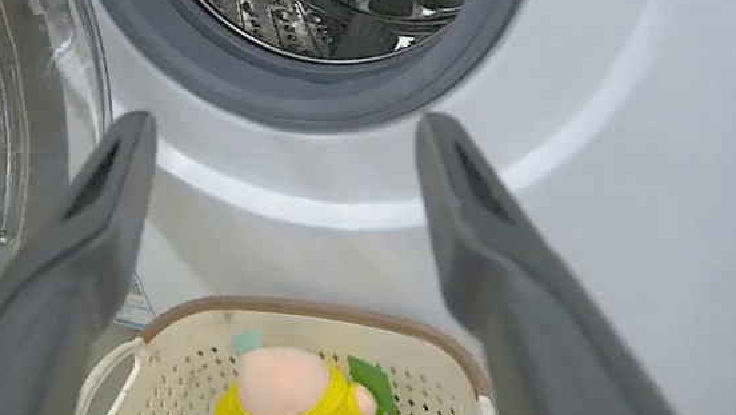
So how far away from us is the spot at pixel (526, 339) in this picture in centimeters? Format: JSON
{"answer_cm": 7.9}
Given the spot at pixel (390, 24) and the spot at pixel (683, 76), return the one farther from the camera. Format: JSON
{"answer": "spot at pixel (390, 24)"}
Tell me the distance between the spot at pixel (400, 260) and the spot at pixel (374, 392). Measure in centimeters. Format: JSON
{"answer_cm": 11.4}
Quick one: depth of the spot at pixel (374, 392) in centimeters? Format: JSON
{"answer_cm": 56.8}
Which of the spot at pixel (643, 44) and the spot at pixel (304, 372) is at the front, depth-wise? Format: JSON
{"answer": "spot at pixel (643, 44)"}
How far does the spot at pixel (400, 260) lie from the point of view of this shot in centimeters? Format: JSON
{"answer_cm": 53.6}
